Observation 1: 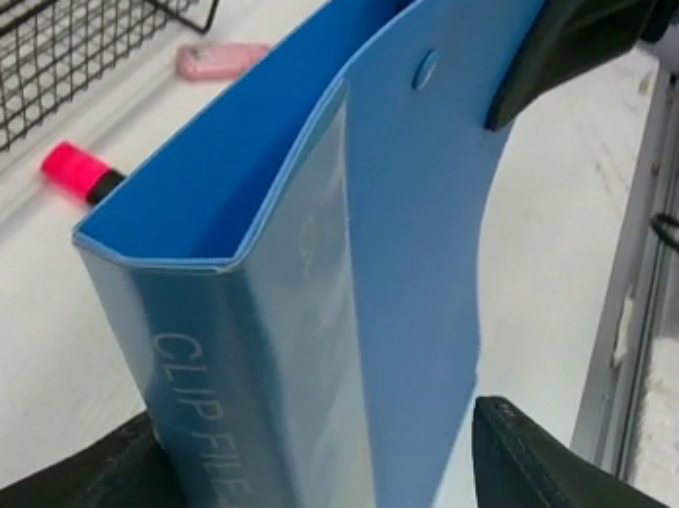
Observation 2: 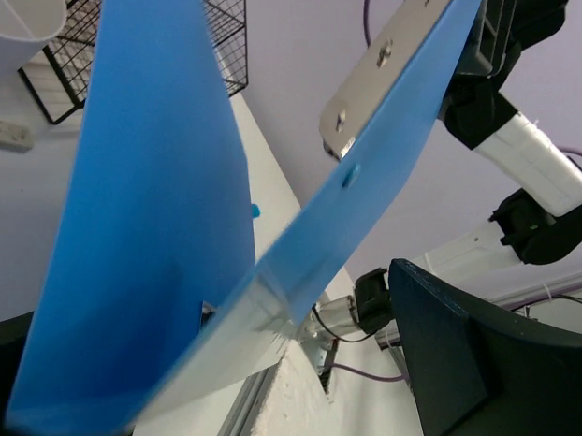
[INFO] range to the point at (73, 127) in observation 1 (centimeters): 47.6
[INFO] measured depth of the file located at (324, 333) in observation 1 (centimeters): 12.6
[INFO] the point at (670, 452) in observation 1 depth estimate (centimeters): 45.0
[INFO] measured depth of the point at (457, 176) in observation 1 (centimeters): 23.3
